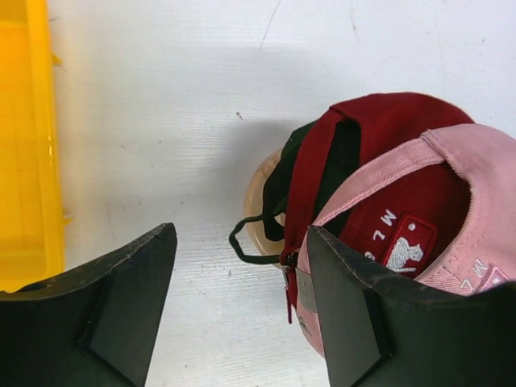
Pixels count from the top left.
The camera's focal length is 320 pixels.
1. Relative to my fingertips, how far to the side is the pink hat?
Roughly 3.8 inches right for the pink hat.
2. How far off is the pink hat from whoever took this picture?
I'd estimate 4.9 inches.
